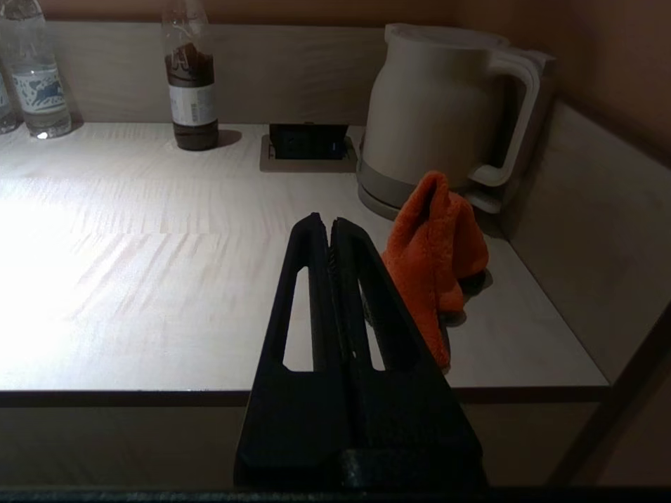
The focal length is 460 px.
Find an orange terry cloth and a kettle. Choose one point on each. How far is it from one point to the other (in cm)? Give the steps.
Orange terry cloth: pixel (436, 252), depth ≈ 36.1 cm
Kettle: pixel (436, 100), depth ≈ 43.2 cm
Gap across the image ≈ 14.7 cm
Depth gap = 43.2 − 36.1 = 7.1 cm
Straight-line distance = √(gap across the image² + depth gap²) = √(14.7² + 7.1²) = 16.3 cm
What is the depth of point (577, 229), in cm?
37.4
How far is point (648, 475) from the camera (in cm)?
32.9
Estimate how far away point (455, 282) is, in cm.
37.9
